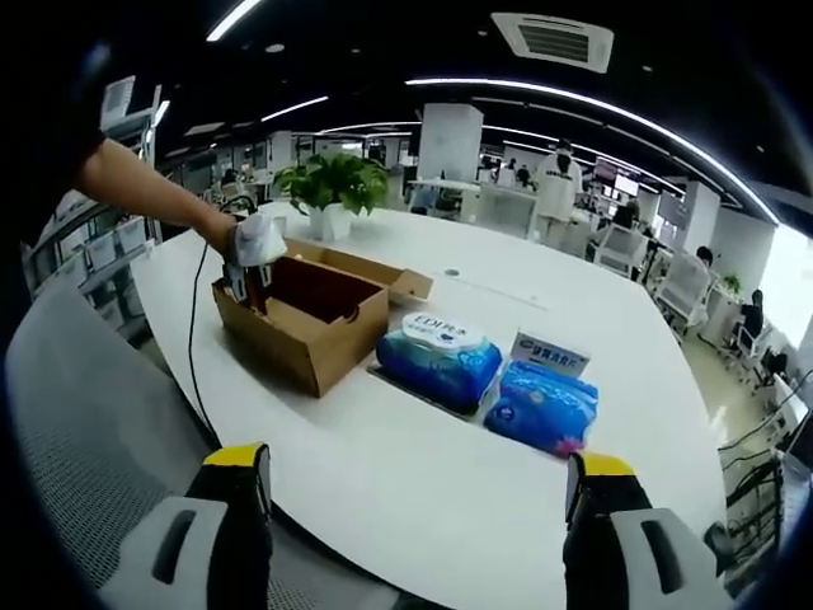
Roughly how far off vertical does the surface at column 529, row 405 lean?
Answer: 38 deg.
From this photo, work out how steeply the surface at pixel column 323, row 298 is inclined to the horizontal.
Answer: 81 deg.
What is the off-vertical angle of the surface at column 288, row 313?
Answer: 89 deg.
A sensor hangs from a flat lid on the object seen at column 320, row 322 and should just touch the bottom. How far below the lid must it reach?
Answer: 85 mm.
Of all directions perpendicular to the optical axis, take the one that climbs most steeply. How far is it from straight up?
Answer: 31 deg.
